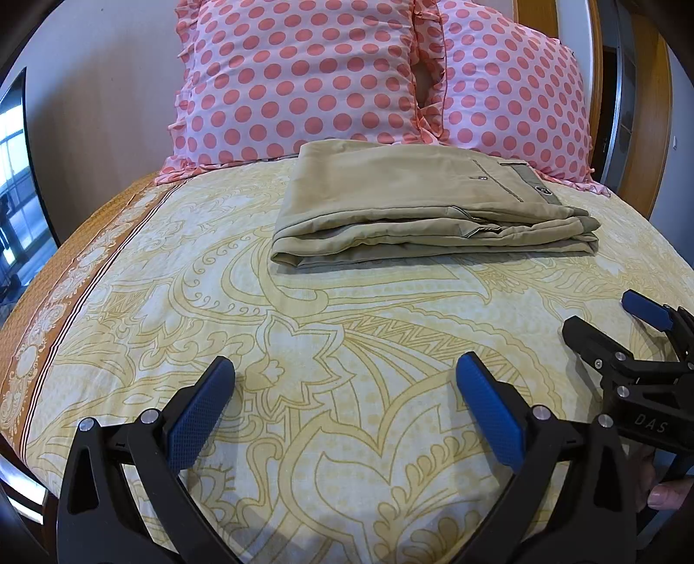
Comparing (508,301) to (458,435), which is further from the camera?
(508,301)

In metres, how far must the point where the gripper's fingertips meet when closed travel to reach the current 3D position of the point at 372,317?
0.022

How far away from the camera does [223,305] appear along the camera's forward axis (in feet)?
0.468

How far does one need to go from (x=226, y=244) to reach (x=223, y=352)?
4.15 inches

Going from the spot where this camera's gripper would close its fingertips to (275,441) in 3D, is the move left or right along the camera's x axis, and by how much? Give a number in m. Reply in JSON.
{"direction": "left", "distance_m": 0.027}

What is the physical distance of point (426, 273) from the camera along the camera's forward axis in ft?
0.534

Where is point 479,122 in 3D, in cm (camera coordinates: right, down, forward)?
(23.6, -28.3, 36.6)

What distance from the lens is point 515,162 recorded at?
30.9 cm

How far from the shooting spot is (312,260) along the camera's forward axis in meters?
0.170

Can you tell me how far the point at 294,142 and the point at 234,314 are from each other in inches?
13.22

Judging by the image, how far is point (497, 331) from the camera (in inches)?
4.92

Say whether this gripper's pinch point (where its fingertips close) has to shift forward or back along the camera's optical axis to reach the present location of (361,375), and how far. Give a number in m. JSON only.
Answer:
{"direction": "back", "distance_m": 0.020}

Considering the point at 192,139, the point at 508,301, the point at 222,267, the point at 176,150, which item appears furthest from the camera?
the point at 176,150

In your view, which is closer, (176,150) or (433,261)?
(433,261)

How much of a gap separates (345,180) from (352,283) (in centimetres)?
13.1

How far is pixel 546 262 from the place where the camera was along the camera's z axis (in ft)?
0.569

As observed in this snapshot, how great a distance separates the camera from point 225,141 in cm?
36.2

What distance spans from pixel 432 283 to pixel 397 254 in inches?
1.24

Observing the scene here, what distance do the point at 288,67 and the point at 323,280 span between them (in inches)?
15.10

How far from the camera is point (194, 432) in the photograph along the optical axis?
0.222 feet

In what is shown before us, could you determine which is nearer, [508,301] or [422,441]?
[422,441]

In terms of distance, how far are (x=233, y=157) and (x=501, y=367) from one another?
0.453 metres

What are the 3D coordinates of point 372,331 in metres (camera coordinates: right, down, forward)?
(0.013, 0.024, 0.129)

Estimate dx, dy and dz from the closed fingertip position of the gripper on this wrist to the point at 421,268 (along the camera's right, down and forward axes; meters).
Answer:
(0.048, -0.044, 0.036)

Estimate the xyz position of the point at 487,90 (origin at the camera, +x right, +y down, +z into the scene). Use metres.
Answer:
(0.250, -0.341, 0.332)

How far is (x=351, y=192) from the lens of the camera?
0.720 ft

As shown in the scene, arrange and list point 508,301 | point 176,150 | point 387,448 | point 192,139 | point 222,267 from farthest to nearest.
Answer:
1. point 176,150
2. point 192,139
3. point 222,267
4. point 508,301
5. point 387,448
